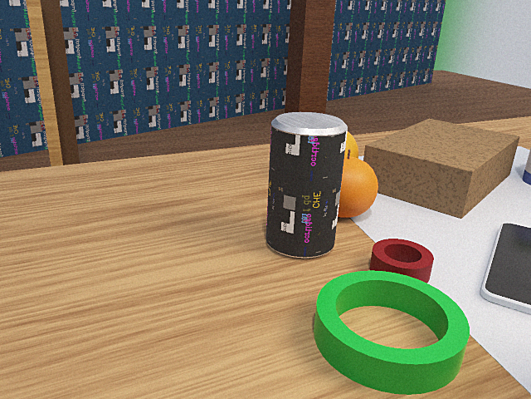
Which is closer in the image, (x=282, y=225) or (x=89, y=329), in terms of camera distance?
(x=89, y=329)

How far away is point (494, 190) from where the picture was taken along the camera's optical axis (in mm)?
606

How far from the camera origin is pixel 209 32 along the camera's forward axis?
10.319 ft

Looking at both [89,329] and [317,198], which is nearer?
[89,329]

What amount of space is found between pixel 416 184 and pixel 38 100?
250.5 centimetres

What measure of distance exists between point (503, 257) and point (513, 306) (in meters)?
0.072

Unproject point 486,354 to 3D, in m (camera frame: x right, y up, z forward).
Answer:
(0.152, -0.106, 0.326)

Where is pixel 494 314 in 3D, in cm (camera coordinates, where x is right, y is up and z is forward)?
(17.8, -8.9, 36.6)

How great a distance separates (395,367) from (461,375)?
0.057 metres

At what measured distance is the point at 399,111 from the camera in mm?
3911

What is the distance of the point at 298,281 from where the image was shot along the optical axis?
0.399 meters

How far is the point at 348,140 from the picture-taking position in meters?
0.573

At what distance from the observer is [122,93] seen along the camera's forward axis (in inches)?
112.94

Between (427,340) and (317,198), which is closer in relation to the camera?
(427,340)

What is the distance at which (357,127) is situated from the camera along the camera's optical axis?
11.122 ft

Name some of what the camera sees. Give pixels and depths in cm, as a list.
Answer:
- can (304, 183): 39.7 cm

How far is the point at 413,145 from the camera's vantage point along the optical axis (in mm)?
577

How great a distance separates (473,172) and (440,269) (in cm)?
13.8
